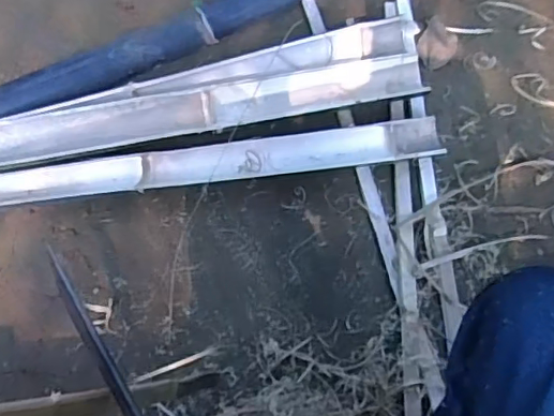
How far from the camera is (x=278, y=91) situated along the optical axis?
1191mm

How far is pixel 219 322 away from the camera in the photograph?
105.1 cm

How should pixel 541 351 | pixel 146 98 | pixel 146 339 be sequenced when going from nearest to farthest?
1. pixel 541 351
2. pixel 146 339
3. pixel 146 98

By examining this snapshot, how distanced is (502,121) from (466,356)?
84.6cm

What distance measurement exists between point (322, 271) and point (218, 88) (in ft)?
1.343

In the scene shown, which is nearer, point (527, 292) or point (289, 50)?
point (527, 292)

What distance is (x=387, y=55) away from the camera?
123.5 centimetres

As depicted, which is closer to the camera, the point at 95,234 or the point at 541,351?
the point at 541,351

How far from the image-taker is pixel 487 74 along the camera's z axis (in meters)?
1.245

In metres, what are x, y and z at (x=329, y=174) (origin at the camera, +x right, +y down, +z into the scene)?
(0.101, -0.066, 1.149)

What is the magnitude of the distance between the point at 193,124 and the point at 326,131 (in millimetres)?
259

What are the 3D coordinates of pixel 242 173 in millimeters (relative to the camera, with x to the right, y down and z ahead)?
(-64, -67, 1135)

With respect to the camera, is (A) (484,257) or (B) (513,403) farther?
(A) (484,257)

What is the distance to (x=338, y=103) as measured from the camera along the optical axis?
119.4 cm

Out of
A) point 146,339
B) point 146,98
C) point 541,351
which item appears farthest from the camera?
point 146,98

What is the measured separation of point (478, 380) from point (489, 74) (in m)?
0.961

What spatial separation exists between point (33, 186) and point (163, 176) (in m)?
0.255

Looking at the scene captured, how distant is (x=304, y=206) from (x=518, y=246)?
0.391 m

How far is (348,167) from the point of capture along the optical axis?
1147 mm

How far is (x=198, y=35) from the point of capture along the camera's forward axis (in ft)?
4.233

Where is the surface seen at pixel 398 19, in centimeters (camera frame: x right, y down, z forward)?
(25.7, -40.0, 124.7)

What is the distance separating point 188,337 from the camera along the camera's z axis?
1.046 metres

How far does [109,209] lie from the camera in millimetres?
1154
